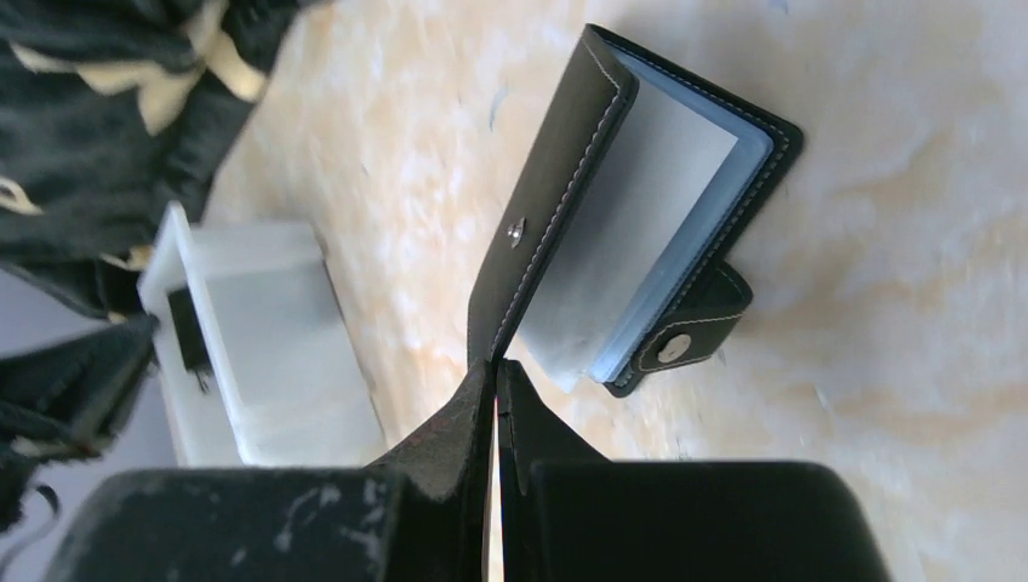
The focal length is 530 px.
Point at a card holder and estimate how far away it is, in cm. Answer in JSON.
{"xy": [658, 163], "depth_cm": 12.6}
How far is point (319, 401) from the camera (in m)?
0.30
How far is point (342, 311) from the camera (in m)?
0.33
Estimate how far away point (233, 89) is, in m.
0.35
